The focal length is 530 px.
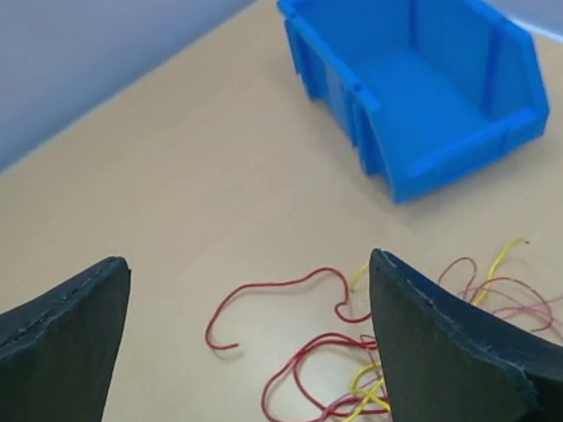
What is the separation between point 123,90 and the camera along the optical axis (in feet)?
2.299

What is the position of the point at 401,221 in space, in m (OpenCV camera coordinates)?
(0.109, 0.009, 0.485)

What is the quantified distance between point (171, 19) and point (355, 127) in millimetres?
387

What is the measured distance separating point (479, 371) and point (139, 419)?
41.0 centimetres

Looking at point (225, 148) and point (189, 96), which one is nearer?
point (225, 148)

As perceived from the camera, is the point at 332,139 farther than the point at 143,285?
Yes

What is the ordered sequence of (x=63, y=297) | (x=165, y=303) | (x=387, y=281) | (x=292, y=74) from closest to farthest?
(x=63, y=297) → (x=387, y=281) → (x=165, y=303) → (x=292, y=74)

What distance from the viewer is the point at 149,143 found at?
0.621 meters

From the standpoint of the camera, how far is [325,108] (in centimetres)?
59.1

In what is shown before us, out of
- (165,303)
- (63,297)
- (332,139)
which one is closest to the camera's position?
(63,297)

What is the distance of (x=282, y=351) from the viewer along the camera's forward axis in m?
0.437

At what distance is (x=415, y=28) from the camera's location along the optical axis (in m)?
0.591

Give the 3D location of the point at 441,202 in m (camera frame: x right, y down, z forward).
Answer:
(0.146, -0.008, 0.487)

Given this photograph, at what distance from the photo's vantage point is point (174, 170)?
58.6 cm

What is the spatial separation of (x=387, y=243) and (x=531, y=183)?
5.57 inches

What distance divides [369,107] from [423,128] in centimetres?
13.8

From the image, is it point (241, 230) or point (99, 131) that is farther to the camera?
point (99, 131)

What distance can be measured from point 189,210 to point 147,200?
54 millimetres

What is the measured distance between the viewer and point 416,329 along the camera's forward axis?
0.105 m

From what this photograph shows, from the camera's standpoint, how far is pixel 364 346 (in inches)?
16.56

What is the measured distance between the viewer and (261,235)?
50.9cm

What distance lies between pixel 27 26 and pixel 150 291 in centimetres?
37.7

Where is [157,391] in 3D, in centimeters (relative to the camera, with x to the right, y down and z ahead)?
(-10.4, 15.1, 44.0)
